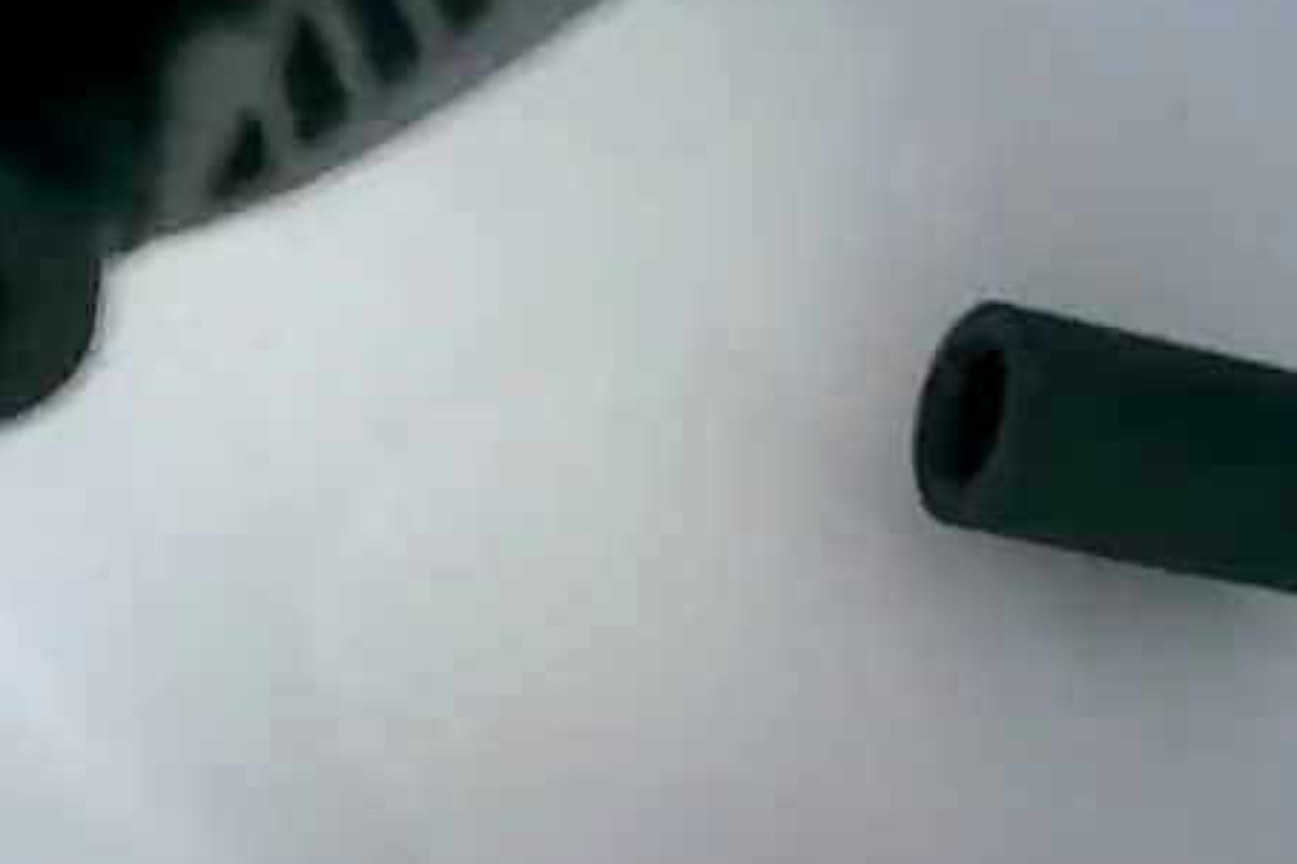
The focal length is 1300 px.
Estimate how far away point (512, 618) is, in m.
0.107
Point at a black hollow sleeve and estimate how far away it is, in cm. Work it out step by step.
Position in the image: (1077, 437)
Opposite edges: (1133, 561), (1181, 348)
Apparent size = √((1181 - 1133)² + (561 - 348)²) = 218 px
Physical size ≈ 1.8 cm
Depth = focal length · physical size / apparent size = 1300 · 1.8 / 218 = 10.7 cm
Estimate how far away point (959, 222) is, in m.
0.129
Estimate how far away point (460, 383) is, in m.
0.110
